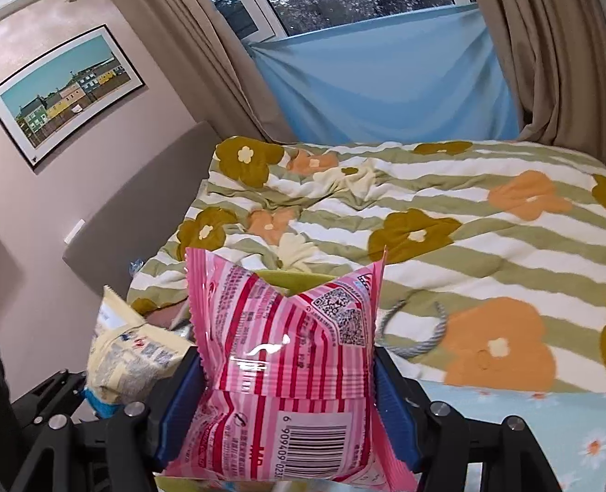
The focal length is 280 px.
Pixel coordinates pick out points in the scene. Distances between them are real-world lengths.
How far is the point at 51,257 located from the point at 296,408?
1.321 m

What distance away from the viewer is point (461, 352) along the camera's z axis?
0.448 m

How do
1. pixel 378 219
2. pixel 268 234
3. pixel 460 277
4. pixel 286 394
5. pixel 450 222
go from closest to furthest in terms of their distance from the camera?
pixel 286 394
pixel 460 277
pixel 450 222
pixel 378 219
pixel 268 234

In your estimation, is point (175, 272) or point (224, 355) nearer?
point (224, 355)

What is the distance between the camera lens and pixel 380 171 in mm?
975

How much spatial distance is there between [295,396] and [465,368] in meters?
0.483

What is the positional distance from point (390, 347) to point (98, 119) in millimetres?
1514

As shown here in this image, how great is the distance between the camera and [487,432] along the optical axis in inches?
2.35

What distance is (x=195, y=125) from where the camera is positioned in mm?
1438

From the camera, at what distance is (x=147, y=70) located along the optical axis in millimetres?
1194

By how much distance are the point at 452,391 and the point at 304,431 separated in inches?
11.85

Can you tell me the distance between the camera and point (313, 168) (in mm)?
1117

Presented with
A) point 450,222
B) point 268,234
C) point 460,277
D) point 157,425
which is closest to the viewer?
point 157,425

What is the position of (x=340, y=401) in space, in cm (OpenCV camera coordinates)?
(1.4, 5.2, 8.6)

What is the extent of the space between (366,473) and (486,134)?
58.59 inches

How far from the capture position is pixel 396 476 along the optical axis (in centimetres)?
8.8

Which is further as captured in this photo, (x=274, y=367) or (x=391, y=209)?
(x=391, y=209)

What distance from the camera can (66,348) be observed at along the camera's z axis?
0.877 m

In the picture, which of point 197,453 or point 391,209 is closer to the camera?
point 197,453

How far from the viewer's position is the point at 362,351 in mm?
99

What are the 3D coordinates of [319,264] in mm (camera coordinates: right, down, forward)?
(47, 51, 784)

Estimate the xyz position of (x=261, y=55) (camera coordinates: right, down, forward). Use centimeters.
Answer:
(-19.7, -101.9, 124.2)

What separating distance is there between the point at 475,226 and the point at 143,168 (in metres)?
1.376
